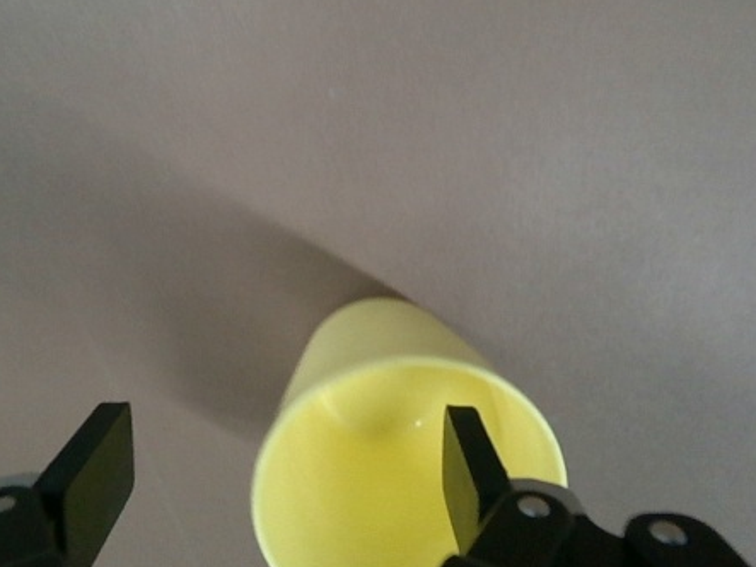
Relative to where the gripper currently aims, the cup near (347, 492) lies 1.6 centimeters to the right and 3.1 centimeters down.
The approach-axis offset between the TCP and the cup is 3.9 centimeters.
